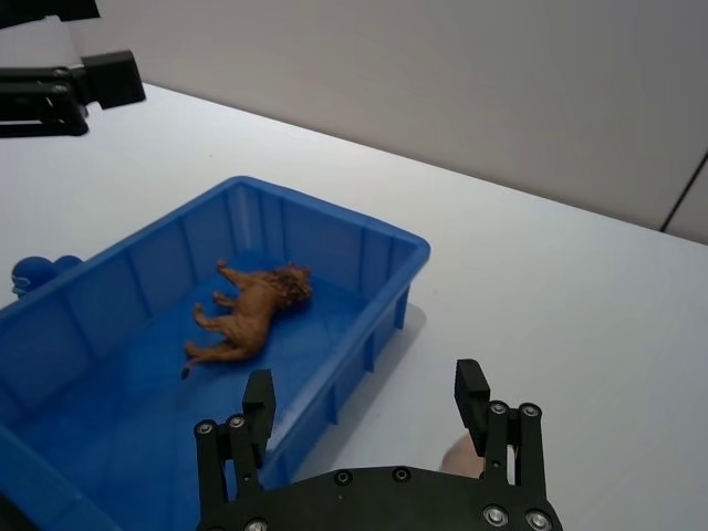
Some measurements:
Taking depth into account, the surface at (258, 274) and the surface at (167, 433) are 12.1 cm apart.
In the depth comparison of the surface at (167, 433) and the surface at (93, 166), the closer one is the surface at (167, 433).
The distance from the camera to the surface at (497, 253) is 41.6 cm.
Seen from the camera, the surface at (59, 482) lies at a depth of 17.2 cm.
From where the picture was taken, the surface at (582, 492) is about 24.7 cm away.
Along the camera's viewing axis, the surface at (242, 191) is 36.1 cm out.
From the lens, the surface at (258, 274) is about 32.5 cm away.
